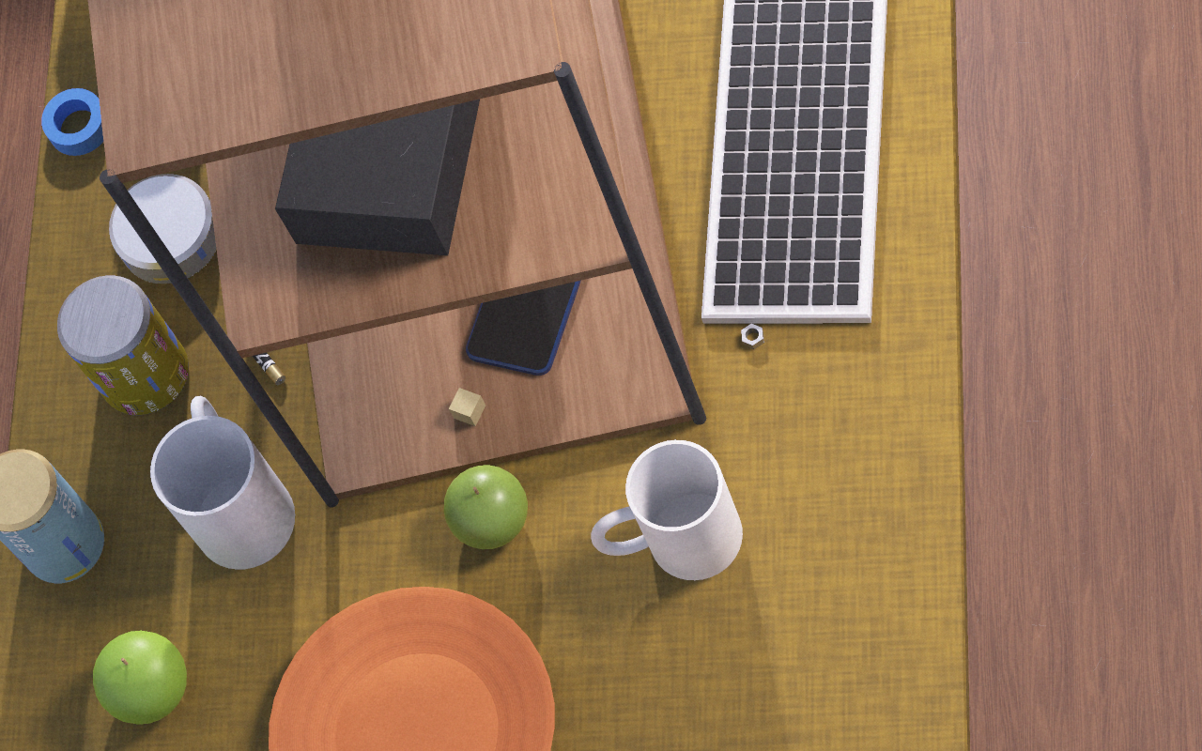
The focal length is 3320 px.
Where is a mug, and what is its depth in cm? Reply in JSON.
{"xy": [213, 478], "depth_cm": 256.7}
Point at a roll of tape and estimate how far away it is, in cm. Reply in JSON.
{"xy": [65, 109], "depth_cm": 273.5}
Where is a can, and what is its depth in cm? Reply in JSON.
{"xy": [46, 519], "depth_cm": 247.4}
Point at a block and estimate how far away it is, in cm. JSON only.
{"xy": [467, 406], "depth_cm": 253.8}
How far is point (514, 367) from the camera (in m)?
2.56
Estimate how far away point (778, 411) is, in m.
2.52
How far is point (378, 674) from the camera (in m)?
2.49
